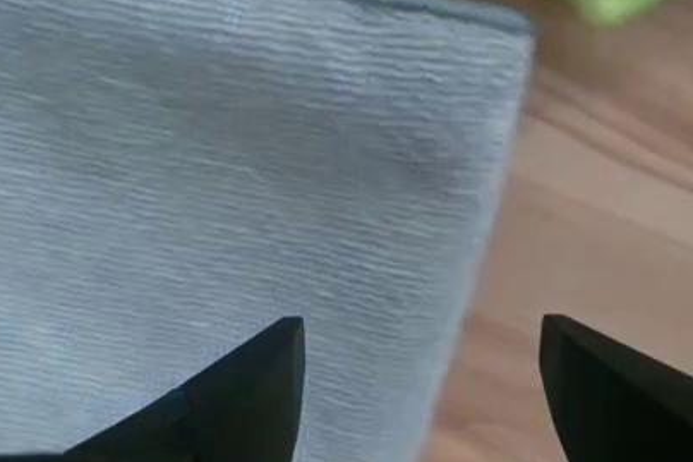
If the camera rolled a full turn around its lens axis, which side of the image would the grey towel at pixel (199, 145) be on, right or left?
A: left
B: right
A: left

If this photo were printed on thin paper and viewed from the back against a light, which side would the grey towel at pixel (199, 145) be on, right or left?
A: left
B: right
B: right

